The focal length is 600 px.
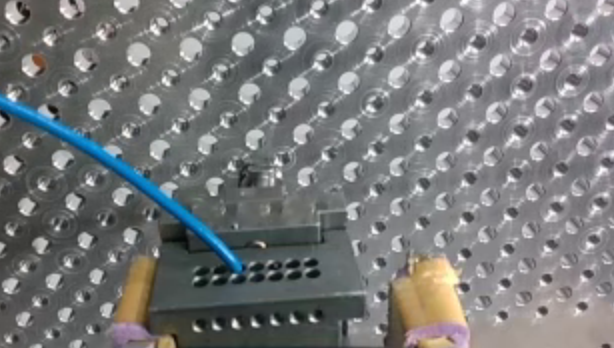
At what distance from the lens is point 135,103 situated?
237mm

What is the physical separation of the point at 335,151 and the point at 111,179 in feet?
0.312

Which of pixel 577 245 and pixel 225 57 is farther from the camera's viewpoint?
pixel 577 245

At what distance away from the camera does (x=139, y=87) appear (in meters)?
0.234

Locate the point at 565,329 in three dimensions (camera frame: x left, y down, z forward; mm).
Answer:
(-132, 79, 312)

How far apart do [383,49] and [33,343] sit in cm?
21.4

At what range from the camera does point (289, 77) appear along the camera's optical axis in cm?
23.8

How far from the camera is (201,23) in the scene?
8.89 inches

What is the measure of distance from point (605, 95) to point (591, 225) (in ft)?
0.210

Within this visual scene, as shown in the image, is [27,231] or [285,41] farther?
[27,231]

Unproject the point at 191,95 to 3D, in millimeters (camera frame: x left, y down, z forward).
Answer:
(46, -31, 238)

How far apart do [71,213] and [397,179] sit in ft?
0.465

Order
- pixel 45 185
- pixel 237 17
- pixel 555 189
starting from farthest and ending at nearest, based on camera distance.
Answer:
1. pixel 555 189
2. pixel 45 185
3. pixel 237 17

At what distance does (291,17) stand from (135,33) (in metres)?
0.059

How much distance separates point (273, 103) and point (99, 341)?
0.486ft

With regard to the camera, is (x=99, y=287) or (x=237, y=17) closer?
(x=237, y=17)

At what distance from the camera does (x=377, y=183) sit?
263 mm

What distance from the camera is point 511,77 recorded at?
247 mm

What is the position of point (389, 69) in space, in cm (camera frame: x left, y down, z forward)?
(-3.2, -4.1, 24.0)

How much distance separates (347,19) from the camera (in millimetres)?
230

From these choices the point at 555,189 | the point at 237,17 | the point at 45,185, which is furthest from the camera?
the point at 555,189

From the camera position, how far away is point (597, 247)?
29.0cm

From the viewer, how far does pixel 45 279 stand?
270 millimetres
